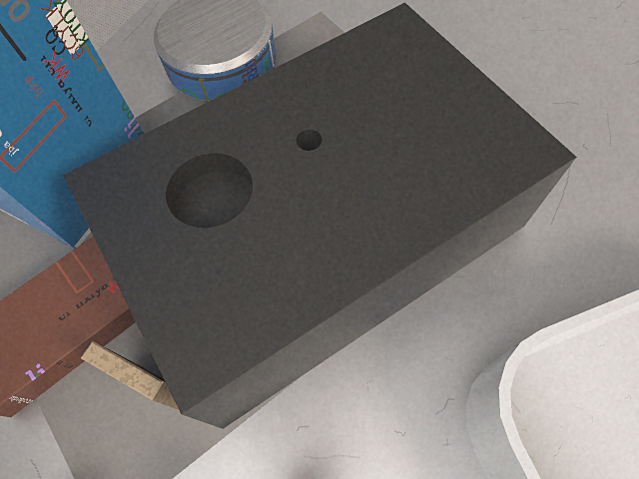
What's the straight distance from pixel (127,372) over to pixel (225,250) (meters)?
0.07 meters
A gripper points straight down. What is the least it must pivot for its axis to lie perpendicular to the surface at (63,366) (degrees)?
90°
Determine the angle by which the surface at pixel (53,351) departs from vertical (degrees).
90°
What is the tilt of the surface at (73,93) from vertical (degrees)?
0°
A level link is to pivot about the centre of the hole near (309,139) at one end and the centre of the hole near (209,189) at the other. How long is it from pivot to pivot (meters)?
0.06 meters
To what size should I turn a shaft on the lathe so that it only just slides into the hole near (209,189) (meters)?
0.04 meters
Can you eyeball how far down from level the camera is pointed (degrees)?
64°
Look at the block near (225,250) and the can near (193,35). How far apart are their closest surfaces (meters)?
0.06 meters
